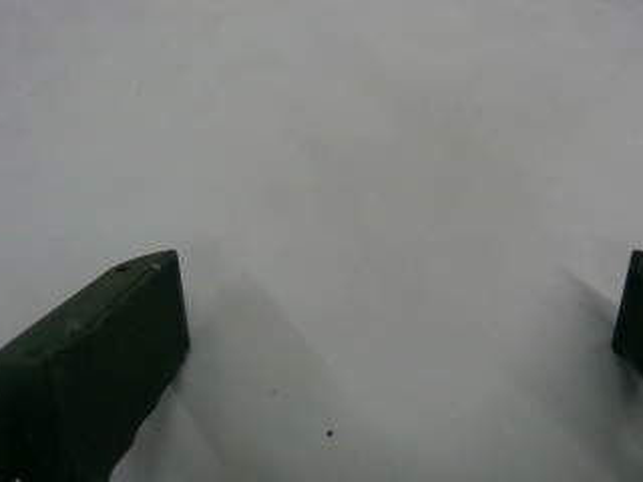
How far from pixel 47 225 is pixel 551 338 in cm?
12.3

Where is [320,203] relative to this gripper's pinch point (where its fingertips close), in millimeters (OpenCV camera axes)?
(-19, -16, 0)

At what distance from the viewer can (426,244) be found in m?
0.104

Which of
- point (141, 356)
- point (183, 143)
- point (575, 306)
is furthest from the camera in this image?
point (183, 143)

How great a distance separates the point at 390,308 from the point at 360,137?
49 millimetres

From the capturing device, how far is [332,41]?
136 mm

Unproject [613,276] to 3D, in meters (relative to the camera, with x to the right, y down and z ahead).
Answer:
(0.068, 0.008, 0.096)

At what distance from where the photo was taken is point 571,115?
0.383 ft

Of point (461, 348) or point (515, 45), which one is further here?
point (515, 45)

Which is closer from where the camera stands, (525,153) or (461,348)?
(461,348)

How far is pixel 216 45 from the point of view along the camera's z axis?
140 mm

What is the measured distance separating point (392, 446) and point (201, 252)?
0.062m

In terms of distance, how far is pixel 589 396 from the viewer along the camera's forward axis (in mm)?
85

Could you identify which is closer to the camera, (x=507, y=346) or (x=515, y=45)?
(x=507, y=346)

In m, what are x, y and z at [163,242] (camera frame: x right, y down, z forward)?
(-0.038, 0.000, 0.110)

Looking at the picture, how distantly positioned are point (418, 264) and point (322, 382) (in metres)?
0.035

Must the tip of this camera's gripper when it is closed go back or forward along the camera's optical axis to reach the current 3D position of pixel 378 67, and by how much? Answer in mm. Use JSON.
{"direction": "forward", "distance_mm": 19}

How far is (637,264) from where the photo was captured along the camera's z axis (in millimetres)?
72

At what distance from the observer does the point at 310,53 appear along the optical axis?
0.135m

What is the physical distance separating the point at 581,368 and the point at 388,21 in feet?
0.378

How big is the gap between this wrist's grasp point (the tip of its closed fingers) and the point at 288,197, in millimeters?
32

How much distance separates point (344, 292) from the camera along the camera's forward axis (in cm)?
10.0

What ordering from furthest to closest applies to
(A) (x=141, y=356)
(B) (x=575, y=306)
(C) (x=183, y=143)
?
1. (C) (x=183, y=143)
2. (B) (x=575, y=306)
3. (A) (x=141, y=356)

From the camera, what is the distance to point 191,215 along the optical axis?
11.3cm

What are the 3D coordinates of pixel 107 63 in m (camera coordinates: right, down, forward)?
(-0.065, -0.055, 0.140)

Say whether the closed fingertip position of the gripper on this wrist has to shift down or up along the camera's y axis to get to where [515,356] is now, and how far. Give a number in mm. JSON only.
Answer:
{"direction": "down", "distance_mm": 19}
